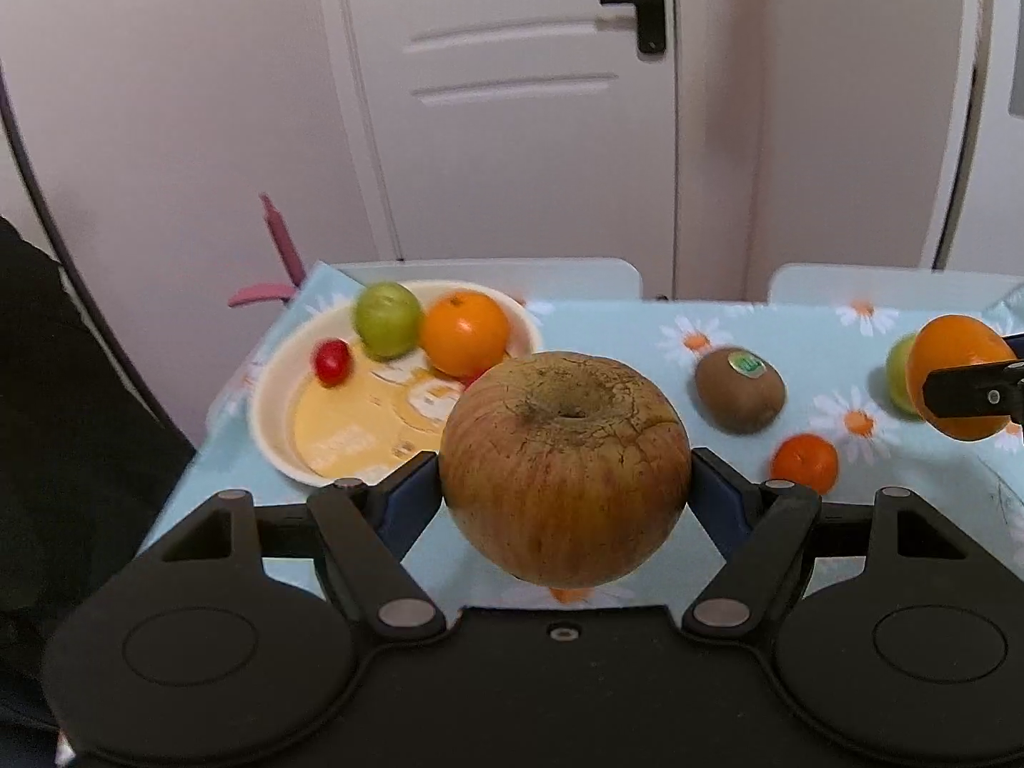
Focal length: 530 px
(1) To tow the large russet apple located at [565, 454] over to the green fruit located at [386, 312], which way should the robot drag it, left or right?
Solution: left
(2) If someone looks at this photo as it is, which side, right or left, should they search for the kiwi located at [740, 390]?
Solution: right
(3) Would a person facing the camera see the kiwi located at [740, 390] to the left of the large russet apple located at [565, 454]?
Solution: yes
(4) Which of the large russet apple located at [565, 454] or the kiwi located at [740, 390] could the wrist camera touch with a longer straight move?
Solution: the kiwi
